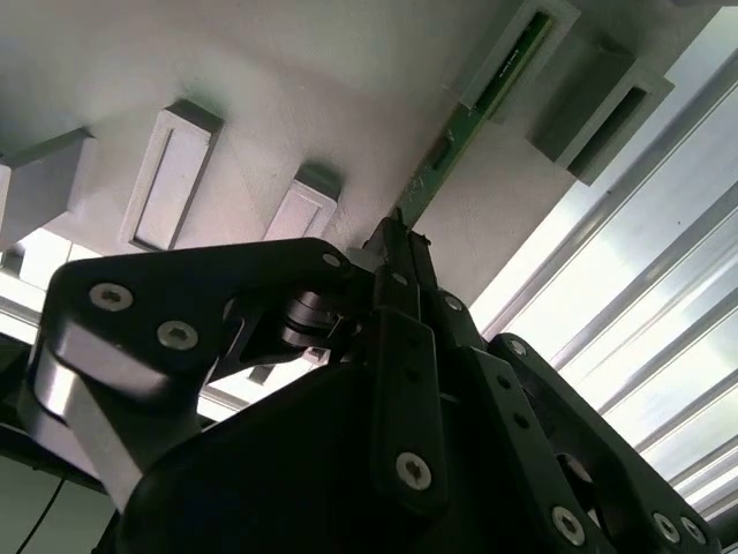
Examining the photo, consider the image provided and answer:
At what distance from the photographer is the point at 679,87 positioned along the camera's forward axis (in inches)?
6.17

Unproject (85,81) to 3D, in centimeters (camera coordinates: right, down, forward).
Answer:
(-9.5, -6.5, 15.2)

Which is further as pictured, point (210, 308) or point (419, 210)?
point (419, 210)

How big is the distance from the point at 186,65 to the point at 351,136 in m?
0.06

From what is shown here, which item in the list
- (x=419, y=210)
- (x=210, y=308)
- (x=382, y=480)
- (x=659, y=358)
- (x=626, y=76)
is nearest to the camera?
(x=382, y=480)

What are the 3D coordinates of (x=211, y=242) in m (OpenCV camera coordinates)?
(-0.062, -0.012, 0.181)

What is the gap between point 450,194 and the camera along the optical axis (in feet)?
0.56

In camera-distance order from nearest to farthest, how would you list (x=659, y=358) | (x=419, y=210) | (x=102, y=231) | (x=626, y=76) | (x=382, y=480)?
(x=382, y=480) < (x=626, y=76) < (x=419, y=210) < (x=102, y=231) < (x=659, y=358)

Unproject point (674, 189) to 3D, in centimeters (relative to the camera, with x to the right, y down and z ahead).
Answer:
(11.9, -3.2, 17.5)

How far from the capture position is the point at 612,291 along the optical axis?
0.653ft

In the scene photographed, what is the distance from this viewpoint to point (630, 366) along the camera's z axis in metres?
0.22

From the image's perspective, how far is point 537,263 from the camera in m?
0.19

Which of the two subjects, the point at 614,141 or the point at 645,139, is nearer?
the point at 614,141

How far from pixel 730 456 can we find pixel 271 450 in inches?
11.52

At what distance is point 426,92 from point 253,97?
0.191ft

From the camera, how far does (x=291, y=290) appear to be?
0.346 feet

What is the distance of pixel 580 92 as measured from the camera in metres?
0.14

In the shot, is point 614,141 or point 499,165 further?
point 499,165

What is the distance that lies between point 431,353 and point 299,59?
107mm

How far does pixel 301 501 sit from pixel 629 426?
0.24 metres

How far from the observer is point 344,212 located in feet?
0.57

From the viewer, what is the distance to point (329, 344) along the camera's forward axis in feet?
0.38

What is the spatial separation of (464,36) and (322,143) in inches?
2.27
